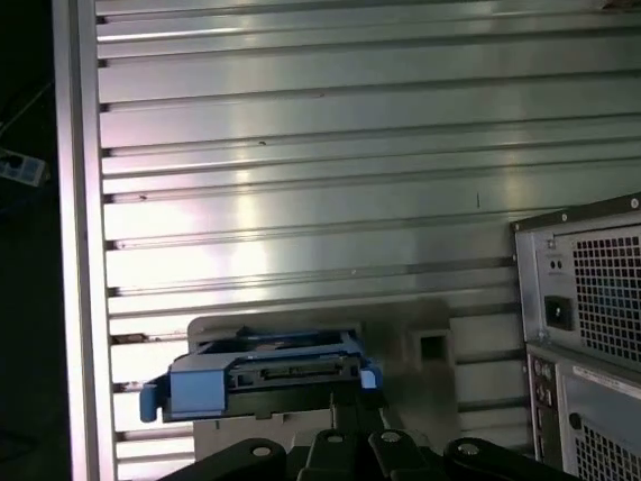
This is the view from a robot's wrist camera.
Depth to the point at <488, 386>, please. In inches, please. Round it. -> Estimated at 15 in.
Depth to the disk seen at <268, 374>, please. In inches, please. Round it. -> Estimated at 9 in.
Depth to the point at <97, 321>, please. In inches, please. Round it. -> Estimated at 15 in.
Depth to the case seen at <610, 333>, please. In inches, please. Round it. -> Estimated at 11 in.
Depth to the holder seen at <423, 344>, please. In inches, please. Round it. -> Estimated at 14 in.
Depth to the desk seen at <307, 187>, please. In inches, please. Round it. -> Estimated at 15 in.
